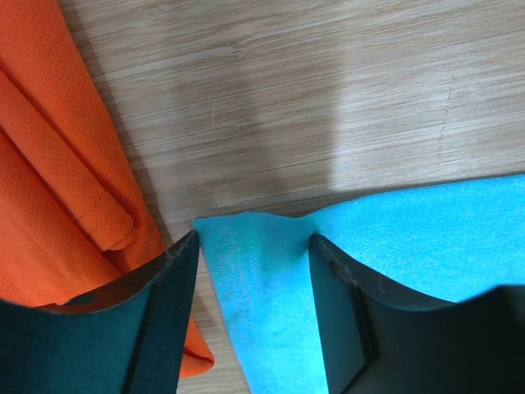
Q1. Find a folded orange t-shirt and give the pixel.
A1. (57, 164)

